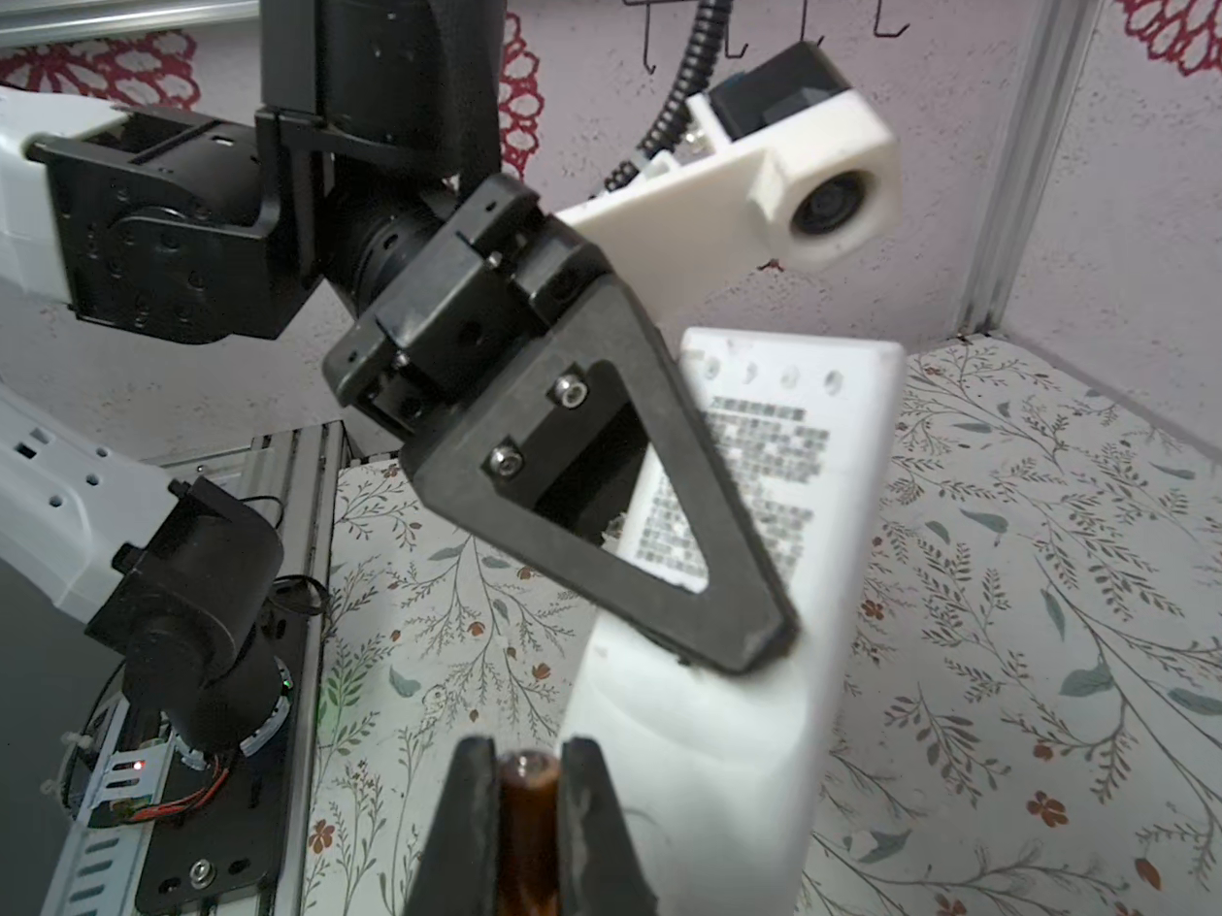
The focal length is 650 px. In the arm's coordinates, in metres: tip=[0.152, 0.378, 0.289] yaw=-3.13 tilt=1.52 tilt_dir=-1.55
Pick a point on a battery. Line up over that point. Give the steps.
Battery: pixel (526, 856)
Spot straight below the gripper: below the image
Error right in the image ≈ 0.000 m
Error up in the image ≈ -0.010 m, after correcting for the viewing angle (in raw pixels, the point is above the landing spot)
Image right, in the arm's axes = (cos(yaw), sin(yaw)) = (cos(-3.13), sin(-3.13)) = (-1.000, -0.012)
Image up, in the arm's axes = (-sin(yaw), cos(yaw)) = (0.012, -1.000)
Move = error right * image right + error up * image up = 0.000 * (-1.000, -0.012) + (-0.010) * (0.012, -1.000) = (0.000, 0.010) m
Target = tip + move = (0.152, 0.378) + (0.000, 0.010) = (0.152, 0.388) m
Distance to move = sqrt(0.000^2 + 0.010^2) = 0.010 m
Already lined up (within 0.02 m)? 0.010 < 0.02, so yes
